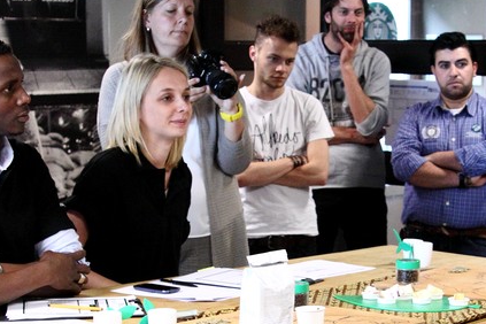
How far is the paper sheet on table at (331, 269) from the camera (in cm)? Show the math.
Edges: (291, 268), (373, 268)
True size ≈ 25.1 cm
Size in pixels = 373 - 291 = 82 px
Focal length ≈ 1140 px
Depth = focal length * true size / size in pixels = 1140 * 25.1 / 82 = 349.0 cm
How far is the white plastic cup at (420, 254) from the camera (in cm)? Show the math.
Edges: (406, 238), (425, 269)
True size ≈ 11.0 cm
Size in pixels = sqrt((425 - 406)^2 + (269 - 238)^2) = 36 px
Depth = focal length * true size / size in pixels = 1140 * 11.0 / 36 = 348.3 cm
